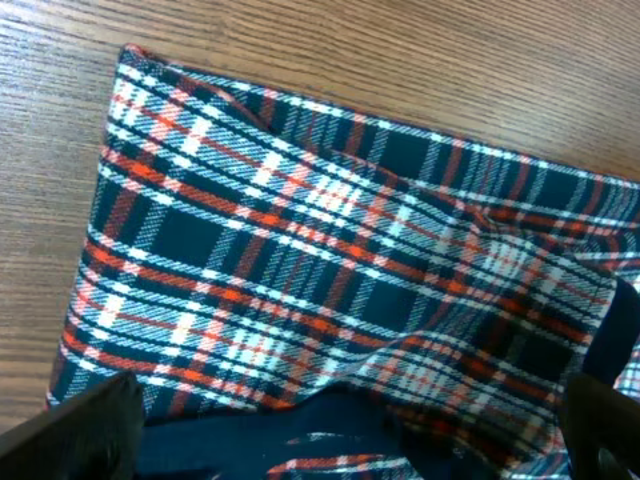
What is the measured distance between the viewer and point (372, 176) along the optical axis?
0.599 feet

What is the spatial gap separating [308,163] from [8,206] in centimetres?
12.1

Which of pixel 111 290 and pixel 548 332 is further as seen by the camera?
pixel 548 332

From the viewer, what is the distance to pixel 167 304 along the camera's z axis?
17.5cm

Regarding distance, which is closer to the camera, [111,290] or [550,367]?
[111,290]

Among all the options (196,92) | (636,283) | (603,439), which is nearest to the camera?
(603,439)

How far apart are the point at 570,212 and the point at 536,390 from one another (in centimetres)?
9.5

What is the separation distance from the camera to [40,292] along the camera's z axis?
19.3cm

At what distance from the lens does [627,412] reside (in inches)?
2.72

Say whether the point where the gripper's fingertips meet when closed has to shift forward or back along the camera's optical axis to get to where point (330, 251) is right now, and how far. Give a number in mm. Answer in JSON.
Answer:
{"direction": "forward", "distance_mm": 89}

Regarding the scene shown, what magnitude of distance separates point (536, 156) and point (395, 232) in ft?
0.33

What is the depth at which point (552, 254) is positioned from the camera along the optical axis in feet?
0.66

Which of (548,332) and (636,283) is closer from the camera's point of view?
(548,332)

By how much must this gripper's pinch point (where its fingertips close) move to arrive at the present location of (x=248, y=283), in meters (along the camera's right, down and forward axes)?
(-0.036, -0.016, 0.087)

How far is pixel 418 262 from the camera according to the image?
19.0 centimetres

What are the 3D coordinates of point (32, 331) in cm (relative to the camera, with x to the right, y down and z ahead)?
(-12.4, 4.0, 19.7)

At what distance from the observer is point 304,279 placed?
184 millimetres

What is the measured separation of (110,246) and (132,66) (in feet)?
0.22

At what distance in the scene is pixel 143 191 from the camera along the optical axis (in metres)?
0.16

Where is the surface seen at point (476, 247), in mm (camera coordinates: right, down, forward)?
(72, 3, 193)

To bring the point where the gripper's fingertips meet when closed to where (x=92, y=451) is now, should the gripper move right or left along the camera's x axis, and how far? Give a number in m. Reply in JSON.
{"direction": "left", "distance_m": 0.049}

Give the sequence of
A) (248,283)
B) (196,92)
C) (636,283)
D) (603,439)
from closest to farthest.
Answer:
1. (603,439)
2. (196,92)
3. (248,283)
4. (636,283)

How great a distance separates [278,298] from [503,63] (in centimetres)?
15.8

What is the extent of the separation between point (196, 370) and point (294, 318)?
1.80 inches

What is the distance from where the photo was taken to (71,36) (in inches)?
6.71

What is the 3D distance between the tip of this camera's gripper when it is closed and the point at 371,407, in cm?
13.1

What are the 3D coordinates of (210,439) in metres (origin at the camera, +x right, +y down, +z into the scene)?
(-0.046, 0.084, 0.186)
